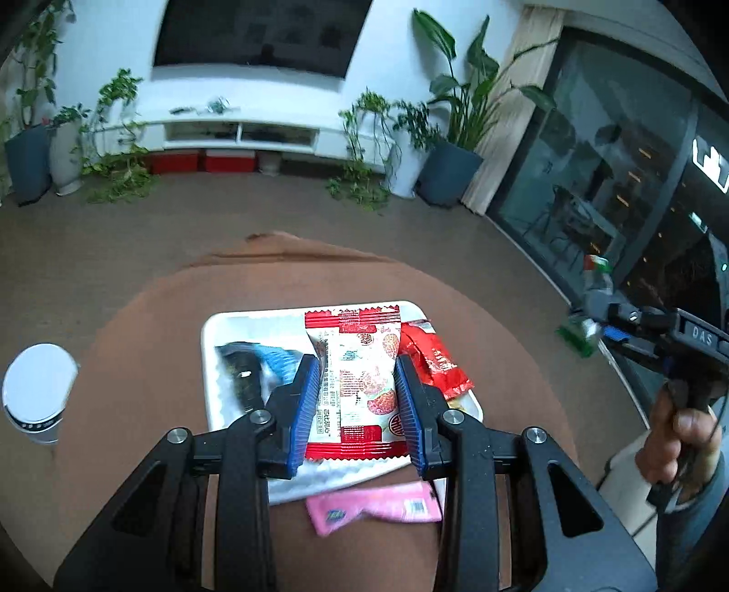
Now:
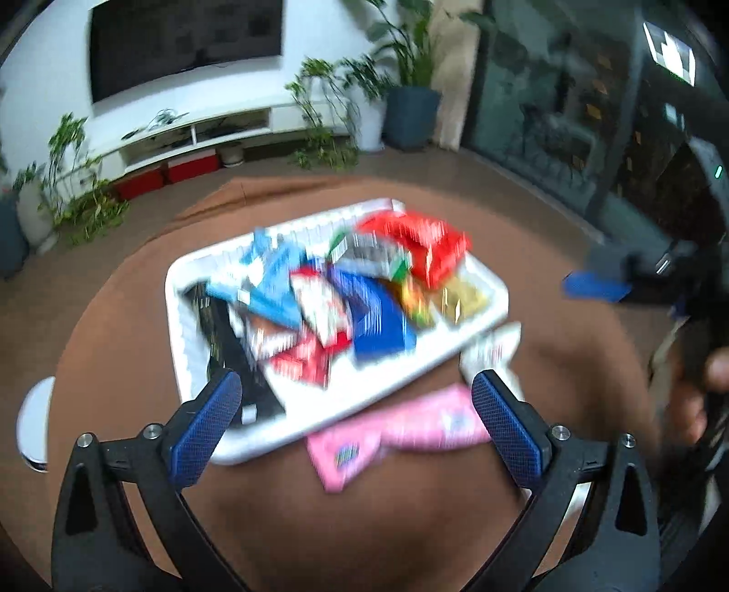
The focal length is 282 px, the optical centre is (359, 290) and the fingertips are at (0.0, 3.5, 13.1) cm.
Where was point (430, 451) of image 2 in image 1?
[394, 521]
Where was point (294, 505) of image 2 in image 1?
[290, 542]
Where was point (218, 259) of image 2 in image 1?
[255, 323]
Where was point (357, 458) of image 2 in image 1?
[342, 518]
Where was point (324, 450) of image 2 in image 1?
[319, 508]
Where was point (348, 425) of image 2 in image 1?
[339, 495]
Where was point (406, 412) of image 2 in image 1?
[383, 494]
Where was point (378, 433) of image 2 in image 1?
[360, 504]
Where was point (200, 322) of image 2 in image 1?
[237, 389]
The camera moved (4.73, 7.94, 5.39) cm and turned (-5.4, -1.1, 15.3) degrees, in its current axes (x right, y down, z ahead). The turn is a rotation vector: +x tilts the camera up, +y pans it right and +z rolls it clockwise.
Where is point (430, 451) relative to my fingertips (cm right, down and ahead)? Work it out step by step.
Match in image 1: (394, 521)
Lens distortion: too large to triangulate
Depth ~ 19.3 cm
Right of the camera ~ 5.7 cm
Down from the camera ~ 12.9 cm
From the fingertips = (right, down, depth) - fingertips = (5.7, 12.9, 19.3) - (0.0, 3.5, 13.1) = (5.7, 9.4, 6.2) cm
Between the fingers? no
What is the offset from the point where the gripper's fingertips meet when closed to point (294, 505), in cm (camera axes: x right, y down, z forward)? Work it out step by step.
Match in image 1: (290, 542)
Lens distortion: too large to triangulate
Depth ~ 15.6 cm
Right of the camera ~ -4.7 cm
Down from the camera ~ 15.7 cm
From the fingertips = (right, down, depth) - fingertips = (-4.7, 15.7, 15.6) - (0.0, 3.5, 13.1) = (-4.7, 12.2, 2.5) cm
Between the fingers? no
